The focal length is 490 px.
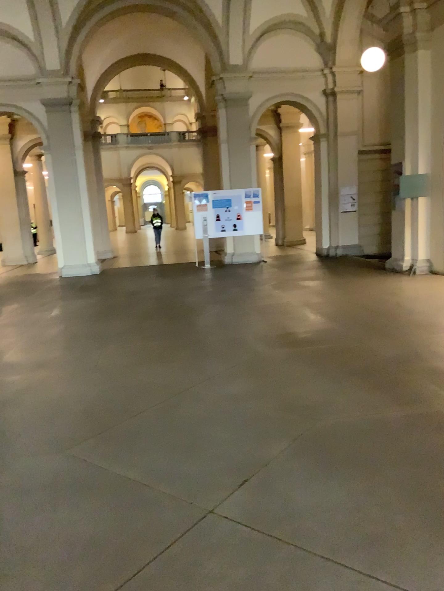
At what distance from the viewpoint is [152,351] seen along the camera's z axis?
4867mm

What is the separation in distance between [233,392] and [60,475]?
1.48 metres

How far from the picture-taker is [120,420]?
133 inches

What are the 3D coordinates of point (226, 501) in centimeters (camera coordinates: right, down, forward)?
(3, 103, 238)

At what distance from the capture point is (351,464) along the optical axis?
2.64 meters

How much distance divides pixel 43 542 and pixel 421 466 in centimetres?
188

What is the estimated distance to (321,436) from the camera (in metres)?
2.98

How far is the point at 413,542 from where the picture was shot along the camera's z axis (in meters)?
2.02

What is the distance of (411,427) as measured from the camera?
3025 mm

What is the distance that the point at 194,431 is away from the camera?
10.3 feet

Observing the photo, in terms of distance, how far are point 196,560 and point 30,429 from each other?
5.94ft

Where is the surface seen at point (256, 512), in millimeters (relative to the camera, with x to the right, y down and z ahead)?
(165, 1035, 2271)

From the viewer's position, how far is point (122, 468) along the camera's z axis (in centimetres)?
273

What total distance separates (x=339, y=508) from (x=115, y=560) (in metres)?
1.02

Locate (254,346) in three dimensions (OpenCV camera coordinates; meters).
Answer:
(0.33, 0.57, 4.88)

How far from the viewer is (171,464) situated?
9.04 feet
